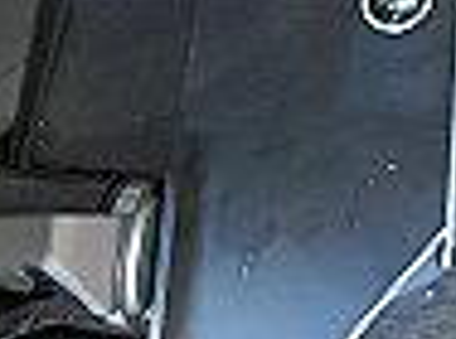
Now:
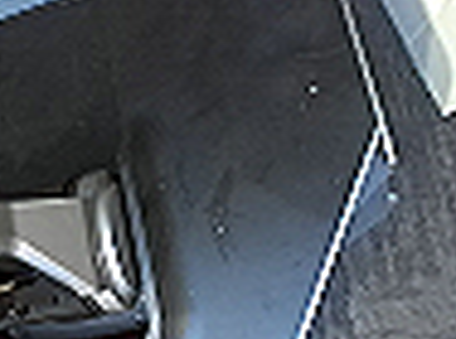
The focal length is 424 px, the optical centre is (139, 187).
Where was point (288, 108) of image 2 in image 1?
[356, 178]
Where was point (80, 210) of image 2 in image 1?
[115, 228]
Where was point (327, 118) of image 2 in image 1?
[394, 202]
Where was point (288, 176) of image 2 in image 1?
[333, 247]
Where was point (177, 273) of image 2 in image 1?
[189, 304]
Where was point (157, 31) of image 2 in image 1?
[246, 49]
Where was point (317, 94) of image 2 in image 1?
[393, 173]
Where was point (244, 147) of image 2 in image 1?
[298, 202]
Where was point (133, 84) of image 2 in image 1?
[203, 97]
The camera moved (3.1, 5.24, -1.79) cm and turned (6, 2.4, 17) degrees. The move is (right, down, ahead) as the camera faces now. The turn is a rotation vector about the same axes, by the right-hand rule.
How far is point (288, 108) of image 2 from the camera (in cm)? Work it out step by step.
Match in image 1: (356, 178)
Lens distortion: small
Corrected for the turn = (356, 178) rotated by (-6, -2.4, -17) degrees = (328, 162)
Shift in y = 162 - 108 = 54 px
Pixels from centre = 162 - 187 = -25 px
Depth = (focal length * move down - pixels from centre * move ahead) / shift = (424 * 5.24 - (-25) * (-1.79)) / 54 = (2221.76 - 44.75) / 54 = 2177.01 / 54 = 40.3 cm
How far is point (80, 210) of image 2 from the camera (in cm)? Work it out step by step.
Match in image 1: (115, 228)
Lens distortion: small
Corrected for the turn = (115, 228) rotated by (-6, -2.4, -17) degrees = (117, 281)
Shift in y = 281 - 210 = 71 px
Pixels from centre = 281 - 187 = 94 px
Depth = (focal length * move down - pixels from centre * move ahead) / shift = (424 * 5.24 - 94 * (-1.79)) / 71 = (2221.76 - (-168.26)) / 71 = 2390.02 / 71 = 33.7 cm
